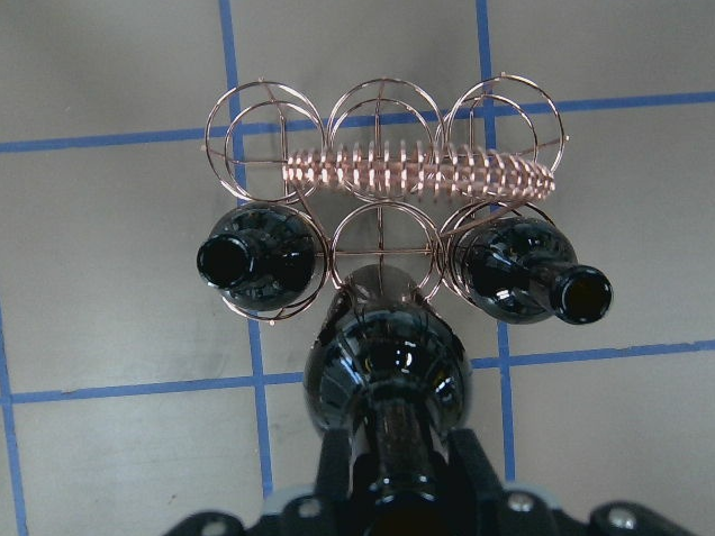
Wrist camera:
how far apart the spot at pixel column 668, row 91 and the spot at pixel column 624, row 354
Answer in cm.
25.4 centimeters
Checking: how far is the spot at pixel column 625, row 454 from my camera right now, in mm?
509 millimeters
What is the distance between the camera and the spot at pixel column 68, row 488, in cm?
51.0 centimeters
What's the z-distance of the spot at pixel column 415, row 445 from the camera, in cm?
14.5 centimeters
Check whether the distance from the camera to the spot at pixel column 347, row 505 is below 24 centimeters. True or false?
true
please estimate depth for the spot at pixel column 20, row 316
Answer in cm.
49.9 centimeters
